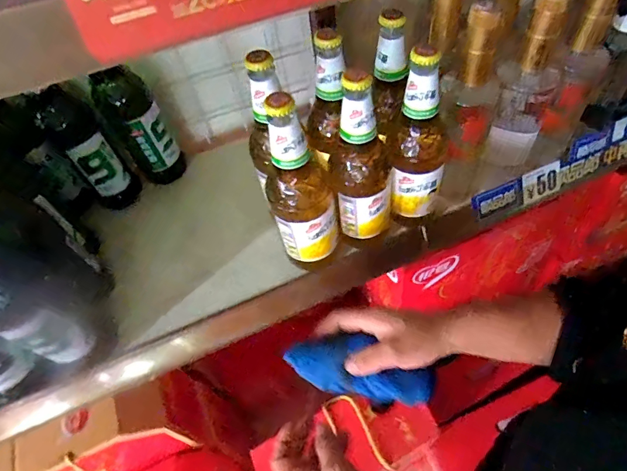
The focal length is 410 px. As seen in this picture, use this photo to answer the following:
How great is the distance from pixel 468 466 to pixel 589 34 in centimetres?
78.1

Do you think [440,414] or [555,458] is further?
[440,414]

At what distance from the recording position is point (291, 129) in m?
0.378

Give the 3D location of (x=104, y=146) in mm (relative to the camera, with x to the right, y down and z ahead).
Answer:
(-273, -117, 567)

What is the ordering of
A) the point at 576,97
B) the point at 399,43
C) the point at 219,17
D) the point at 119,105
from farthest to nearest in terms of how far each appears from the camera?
the point at 119,105 → the point at 576,97 → the point at 399,43 → the point at 219,17

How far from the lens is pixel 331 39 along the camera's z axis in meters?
0.406

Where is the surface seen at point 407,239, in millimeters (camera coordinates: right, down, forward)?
(131, 6, 561)

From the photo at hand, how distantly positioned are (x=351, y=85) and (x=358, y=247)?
0.755 ft

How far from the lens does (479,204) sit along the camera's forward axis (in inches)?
21.66

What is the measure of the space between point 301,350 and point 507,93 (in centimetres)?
37.4

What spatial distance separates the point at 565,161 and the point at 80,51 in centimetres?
57.9

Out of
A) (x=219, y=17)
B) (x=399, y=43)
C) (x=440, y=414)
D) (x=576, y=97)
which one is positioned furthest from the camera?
(x=440, y=414)

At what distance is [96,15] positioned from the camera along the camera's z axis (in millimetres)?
222

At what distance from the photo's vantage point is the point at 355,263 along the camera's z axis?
556 mm

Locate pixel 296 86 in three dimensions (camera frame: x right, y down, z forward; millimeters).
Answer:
(-26, -247, 690)

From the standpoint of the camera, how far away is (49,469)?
54.7cm

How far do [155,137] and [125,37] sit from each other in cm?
38.7

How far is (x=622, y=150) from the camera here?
0.582 m

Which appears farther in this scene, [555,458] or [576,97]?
[576,97]

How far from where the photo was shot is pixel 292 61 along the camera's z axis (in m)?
0.651

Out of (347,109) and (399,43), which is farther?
(399,43)

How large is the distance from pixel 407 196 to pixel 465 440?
596 mm

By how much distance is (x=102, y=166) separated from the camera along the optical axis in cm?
57.8
